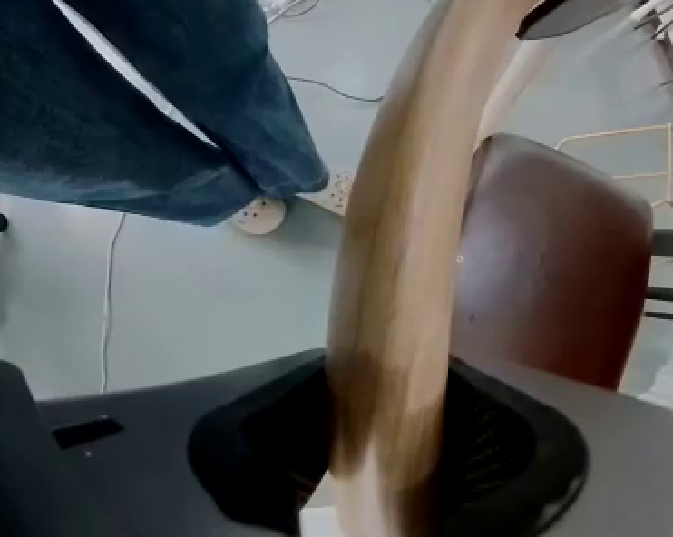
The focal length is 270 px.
Tell me how far into the scene the point at 550,84 sits, measured from the camera. Measure in inches. Leave out the unit.
27.7
How far away does the point at 349,71 sit from the point where this was shot? Measure in inches. Leave out the unit.
26.3
Is the point at 392,403 further away from the camera than the point at 153,249?
no
What's the depth of the point at 214,318 in this frame? Measure in inches. Leave out the unit.
27.4
